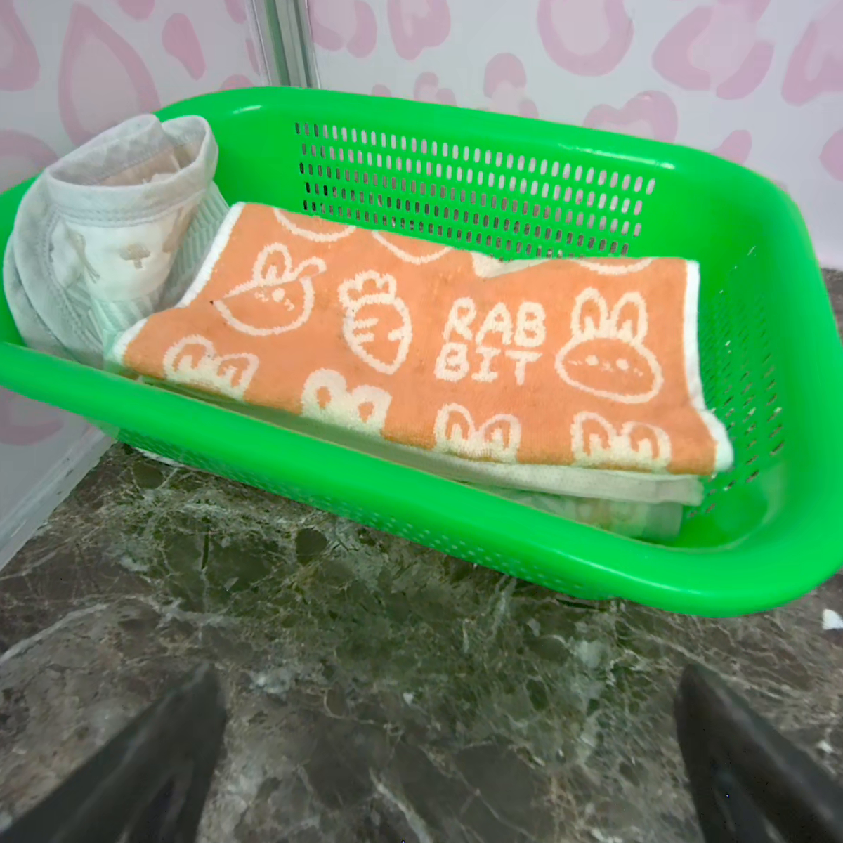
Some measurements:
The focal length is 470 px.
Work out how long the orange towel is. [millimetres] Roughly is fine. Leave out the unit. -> 248
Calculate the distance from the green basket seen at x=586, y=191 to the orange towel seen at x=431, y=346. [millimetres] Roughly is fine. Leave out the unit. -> 148
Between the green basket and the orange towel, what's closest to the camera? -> orange towel
